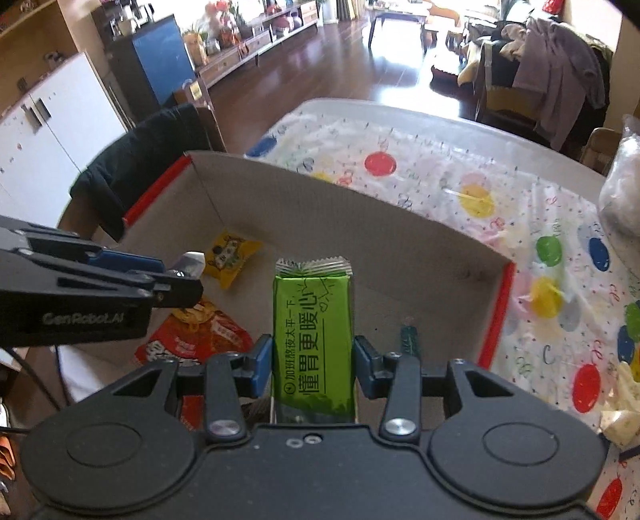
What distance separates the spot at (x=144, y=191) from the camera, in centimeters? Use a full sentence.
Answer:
The z-distance from the camera to the spot at (x=144, y=191) is 47.8 cm.
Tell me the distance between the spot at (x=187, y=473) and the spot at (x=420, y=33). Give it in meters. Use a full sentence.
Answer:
The direct distance between the spot at (x=187, y=473) and the spot at (x=420, y=33) works out to 3.798 m.
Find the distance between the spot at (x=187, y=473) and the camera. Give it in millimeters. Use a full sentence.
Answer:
In camera coordinates, the spot at (x=187, y=473) has a depth of 41 mm.
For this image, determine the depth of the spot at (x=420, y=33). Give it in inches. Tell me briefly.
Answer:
The spot at (x=420, y=33) is at a depth of 93.9 in.
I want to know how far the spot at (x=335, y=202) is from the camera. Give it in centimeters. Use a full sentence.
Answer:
The distance between the lens and the spot at (x=335, y=202) is 20.8 cm.
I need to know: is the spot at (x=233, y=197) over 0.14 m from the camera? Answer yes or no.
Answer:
yes
